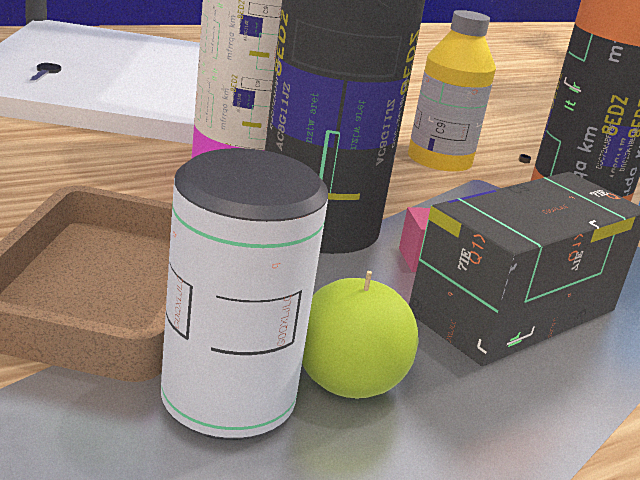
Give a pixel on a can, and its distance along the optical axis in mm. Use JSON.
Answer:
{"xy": [239, 289], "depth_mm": 348}

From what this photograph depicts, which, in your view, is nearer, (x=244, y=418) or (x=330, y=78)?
(x=244, y=418)

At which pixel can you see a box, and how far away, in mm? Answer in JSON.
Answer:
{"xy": [523, 263], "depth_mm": 446}

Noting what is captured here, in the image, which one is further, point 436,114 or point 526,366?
point 436,114

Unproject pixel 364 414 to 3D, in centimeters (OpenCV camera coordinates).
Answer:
(2.2, 8.7, 42.1)

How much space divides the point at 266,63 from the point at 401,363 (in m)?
0.25

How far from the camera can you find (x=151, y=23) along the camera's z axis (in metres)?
3.10

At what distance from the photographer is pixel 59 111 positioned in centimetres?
68.7

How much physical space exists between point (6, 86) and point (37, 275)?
284mm

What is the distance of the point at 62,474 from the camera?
1.175 ft

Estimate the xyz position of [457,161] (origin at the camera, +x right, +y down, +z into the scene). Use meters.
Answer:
(0.117, -0.067, 0.718)

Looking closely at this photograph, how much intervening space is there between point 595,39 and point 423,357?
260 mm

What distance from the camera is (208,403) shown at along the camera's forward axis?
1.236 ft

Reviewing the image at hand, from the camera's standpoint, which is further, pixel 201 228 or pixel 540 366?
pixel 540 366

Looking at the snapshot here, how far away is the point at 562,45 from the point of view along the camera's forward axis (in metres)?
1.20

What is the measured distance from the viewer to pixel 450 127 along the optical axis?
0.70 m

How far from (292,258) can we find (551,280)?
0.624ft

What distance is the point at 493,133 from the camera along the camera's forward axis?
824 millimetres

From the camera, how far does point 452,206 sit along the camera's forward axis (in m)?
0.48
